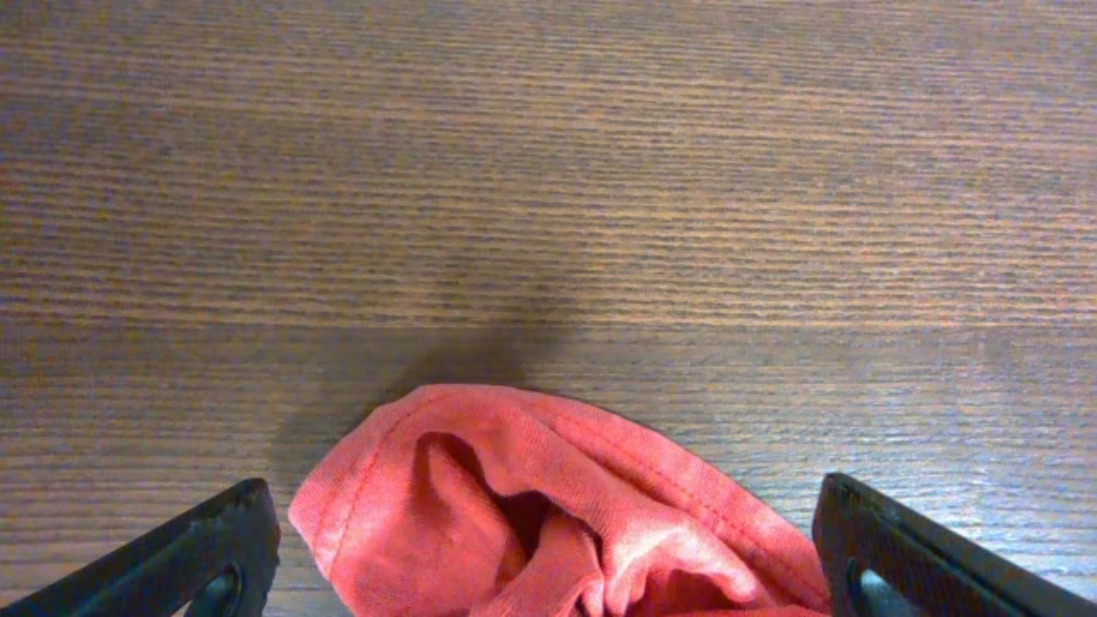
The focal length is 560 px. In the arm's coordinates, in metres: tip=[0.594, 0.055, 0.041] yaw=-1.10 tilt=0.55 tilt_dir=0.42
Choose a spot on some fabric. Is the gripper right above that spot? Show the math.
Fabric: at (501, 503)
Going straight down, the gripper lands at: (542, 471)
Error right in the image ≈ -0.010 m
Error up in the image ≈ -0.008 m
Image right, in the arm's axes = (cos(yaw), sin(yaw)) = (cos(-1.10), sin(-1.10)) = (0.454, -0.891)
Image up, in the arm's axes = (-sin(yaw), cos(yaw)) = (0.891, 0.454)
Move = error right × image right + error up × image up = -0.010 × (0.454, -0.891) + (-0.008) × (0.891, 0.454) = (-0.012, 0.005) m
Goal = tip + move = (0.594, 0.055) + (-0.012, 0.005) = (0.582, 0.060) m
Distance to move = √((-0.012)² + 0.005²) = 0.013 m
Lined up (within 0.02 m)? 0.013 < 0.02, so yes
